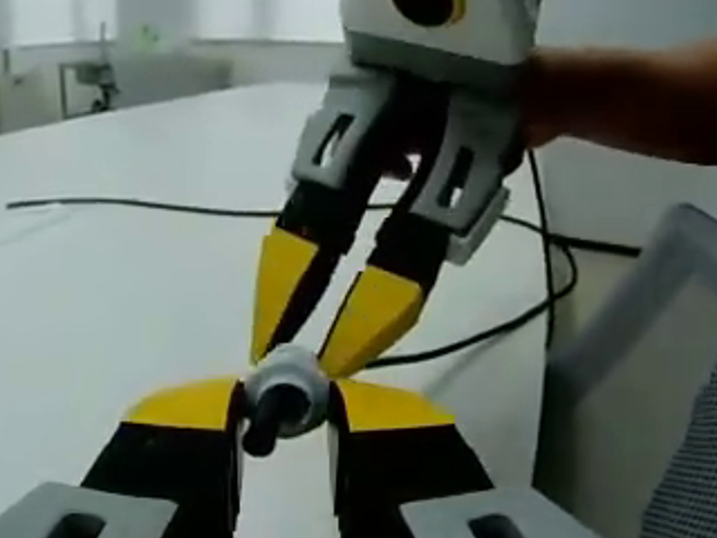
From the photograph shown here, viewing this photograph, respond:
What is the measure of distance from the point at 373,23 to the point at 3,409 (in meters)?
0.323

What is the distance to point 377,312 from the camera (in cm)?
15.5

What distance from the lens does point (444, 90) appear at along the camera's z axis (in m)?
0.183

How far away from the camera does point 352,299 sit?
0.516ft

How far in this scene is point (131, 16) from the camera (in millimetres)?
2638

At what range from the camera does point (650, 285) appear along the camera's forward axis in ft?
0.939

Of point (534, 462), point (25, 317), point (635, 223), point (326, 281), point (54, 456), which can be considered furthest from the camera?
point (635, 223)

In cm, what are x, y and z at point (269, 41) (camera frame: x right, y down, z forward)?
(-49.2, -130.3, 245.9)

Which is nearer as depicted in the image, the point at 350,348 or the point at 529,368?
the point at 350,348

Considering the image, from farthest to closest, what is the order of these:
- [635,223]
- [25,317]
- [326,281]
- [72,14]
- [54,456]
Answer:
[72,14], [635,223], [25,317], [54,456], [326,281]

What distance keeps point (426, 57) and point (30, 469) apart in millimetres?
302

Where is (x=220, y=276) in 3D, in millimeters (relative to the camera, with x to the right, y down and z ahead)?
(-133, 10, 449)

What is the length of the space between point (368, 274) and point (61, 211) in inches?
21.91

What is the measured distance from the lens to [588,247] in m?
2.388

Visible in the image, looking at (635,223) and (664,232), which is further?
(635,223)

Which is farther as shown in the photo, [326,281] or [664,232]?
[664,232]

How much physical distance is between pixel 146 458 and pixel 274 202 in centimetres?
58.2

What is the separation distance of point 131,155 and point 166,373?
2.108 ft

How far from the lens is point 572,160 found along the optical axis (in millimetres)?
2221

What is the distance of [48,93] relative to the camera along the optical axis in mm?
2698

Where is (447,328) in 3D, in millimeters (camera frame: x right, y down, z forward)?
(77, 53, 403)

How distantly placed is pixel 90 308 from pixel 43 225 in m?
0.221

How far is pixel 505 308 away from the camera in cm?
43.6
